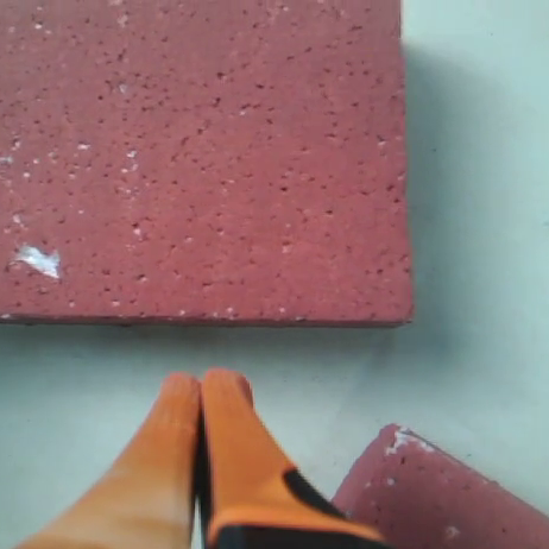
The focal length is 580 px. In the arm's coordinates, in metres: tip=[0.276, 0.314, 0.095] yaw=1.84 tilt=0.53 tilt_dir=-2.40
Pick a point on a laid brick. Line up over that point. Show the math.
Laid brick: at (458, 498)
Spot straight below the gripper: (272, 376)
Offset right in the image ≈ 0.056 m
Offset up in the image ≈ -0.027 m
Image right, in the arm's axes = (cos(yaw), sin(yaw)) = (cos(1.84), sin(1.84)) = (-0.266, 0.964)
Image up, in the arm's axes = (-sin(yaw), cos(yaw)) = (-0.964, -0.266)
Move = offset right × image right + offset up × image up = 0.056 × (-0.266, 0.964) + (-0.027) × (-0.964, -0.266) = (0.011, 0.061) m
Goal = tip + move = (0.276, 0.314) + (0.011, 0.061) = (0.287, 0.375) m
Length of the move = √(0.011² + 0.061²) = 0.062 m
Already lined up (within 0.02 m)? 0.062 ≥ 0.02, so no
